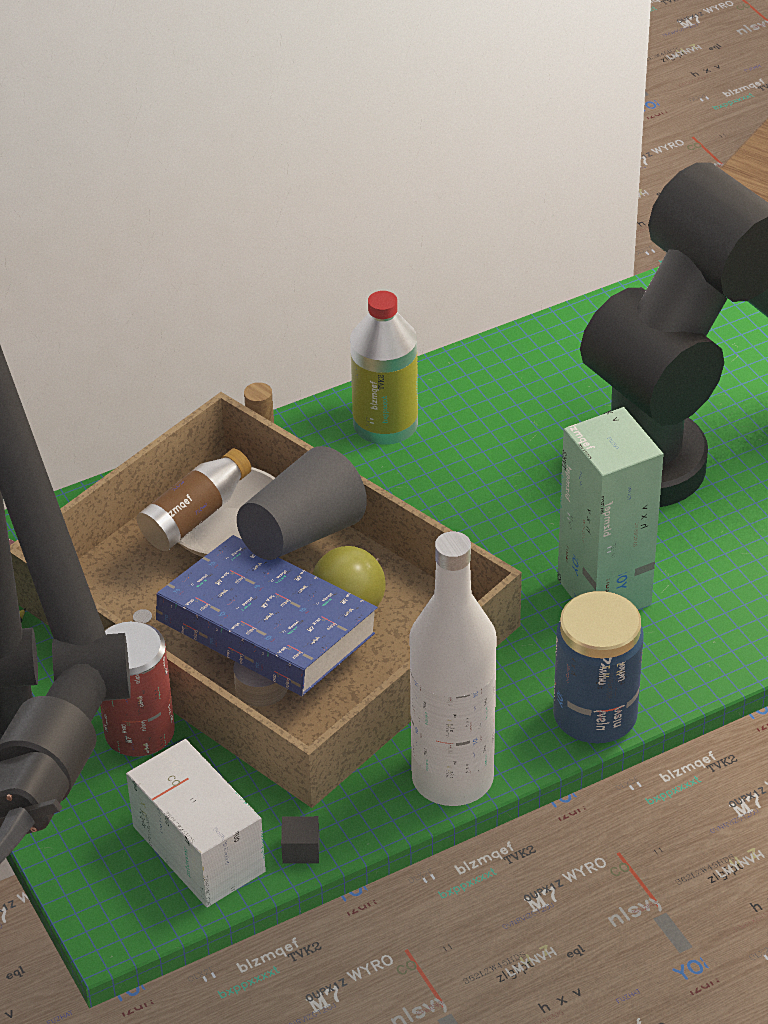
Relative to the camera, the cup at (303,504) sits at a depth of 2.48 m.
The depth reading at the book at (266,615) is 2.43 m.
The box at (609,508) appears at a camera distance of 2.41 m.
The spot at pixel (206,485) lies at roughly 2.55 m from the camera.
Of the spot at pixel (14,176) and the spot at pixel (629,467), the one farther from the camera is the spot at pixel (14,176).
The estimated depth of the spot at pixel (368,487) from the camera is 2.56 m.
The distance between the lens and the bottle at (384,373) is 2.64 m.
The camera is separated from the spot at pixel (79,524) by 2.56 m.
